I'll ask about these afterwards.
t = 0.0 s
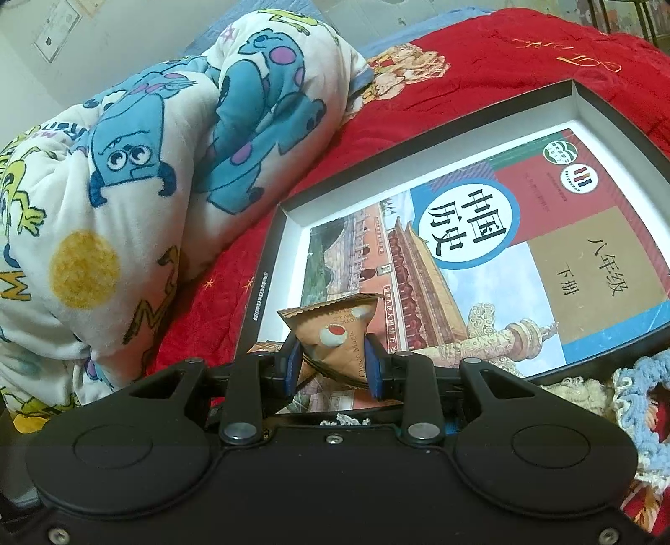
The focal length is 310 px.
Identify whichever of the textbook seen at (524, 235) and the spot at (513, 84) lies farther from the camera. the spot at (513, 84)
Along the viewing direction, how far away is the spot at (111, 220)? approximately 272mm
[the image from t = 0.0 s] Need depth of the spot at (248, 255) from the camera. approximately 373mm
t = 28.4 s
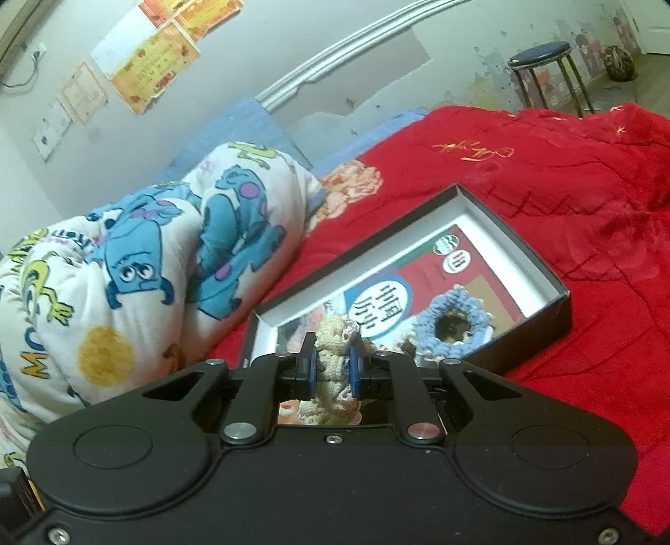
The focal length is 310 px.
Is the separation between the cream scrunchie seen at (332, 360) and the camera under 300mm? yes
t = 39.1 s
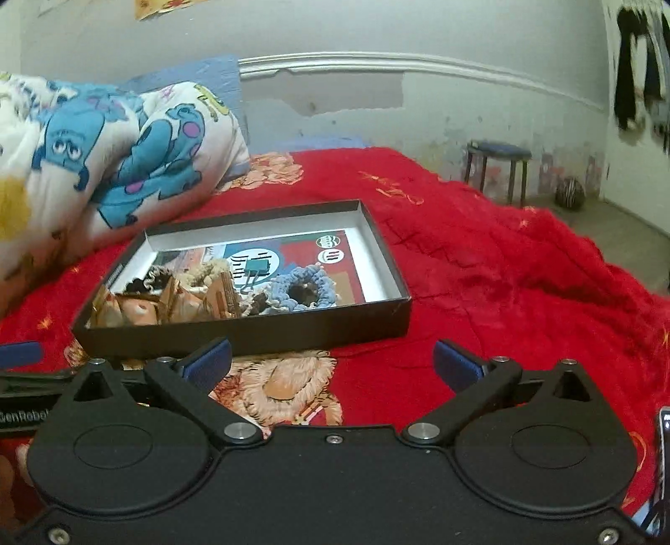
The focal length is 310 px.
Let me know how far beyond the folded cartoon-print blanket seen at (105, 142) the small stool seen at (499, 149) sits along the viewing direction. approximately 720mm
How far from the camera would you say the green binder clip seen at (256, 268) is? approximately 348mm
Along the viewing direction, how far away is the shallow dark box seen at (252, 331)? approximately 233mm
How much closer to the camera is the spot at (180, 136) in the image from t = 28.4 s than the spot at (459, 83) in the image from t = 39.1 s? 165mm
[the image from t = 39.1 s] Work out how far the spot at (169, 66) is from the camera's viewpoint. approximately 929mm
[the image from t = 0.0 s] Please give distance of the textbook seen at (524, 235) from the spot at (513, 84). approximately 222mm
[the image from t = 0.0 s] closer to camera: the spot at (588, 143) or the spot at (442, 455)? the spot at (442, 455)
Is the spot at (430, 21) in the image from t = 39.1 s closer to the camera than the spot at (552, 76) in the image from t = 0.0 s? no
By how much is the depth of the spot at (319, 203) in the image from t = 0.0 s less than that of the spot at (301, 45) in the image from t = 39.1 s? 728mm
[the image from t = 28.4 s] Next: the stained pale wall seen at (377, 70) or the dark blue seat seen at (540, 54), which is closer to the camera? the dark blue seat
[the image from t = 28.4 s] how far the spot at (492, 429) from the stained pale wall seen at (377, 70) approximately 1335mm
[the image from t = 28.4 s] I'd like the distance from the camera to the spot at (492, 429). approximately 53mm
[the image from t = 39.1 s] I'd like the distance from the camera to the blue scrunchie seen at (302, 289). approximately 276mm
